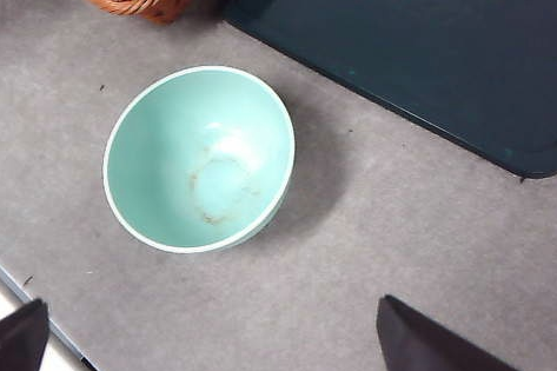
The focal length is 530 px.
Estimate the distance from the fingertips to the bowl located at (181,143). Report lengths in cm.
25.0
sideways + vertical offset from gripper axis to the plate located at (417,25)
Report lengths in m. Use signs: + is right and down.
+0.137, -0.044
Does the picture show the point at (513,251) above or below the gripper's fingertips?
above
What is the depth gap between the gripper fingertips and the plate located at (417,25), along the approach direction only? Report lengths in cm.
27.0
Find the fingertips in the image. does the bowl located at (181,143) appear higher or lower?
higher
